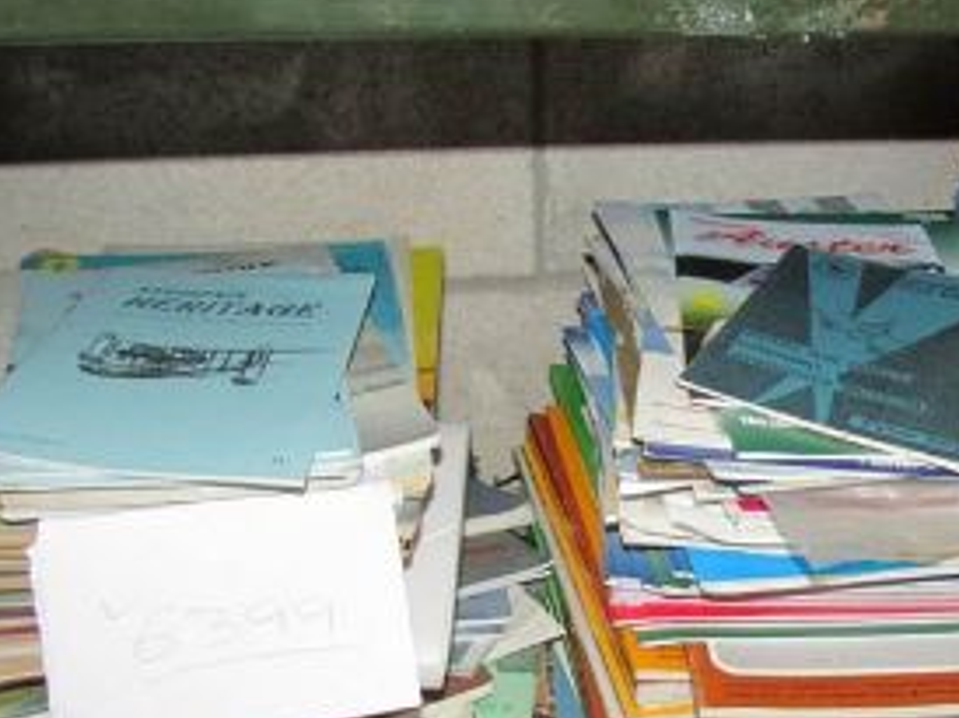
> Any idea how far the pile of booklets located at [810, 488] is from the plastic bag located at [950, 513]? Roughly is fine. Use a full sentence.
The real-world distance between the pile of booklets located at [810, 488] and the plastic bag located at [950, 513] is approximately 7 cm.
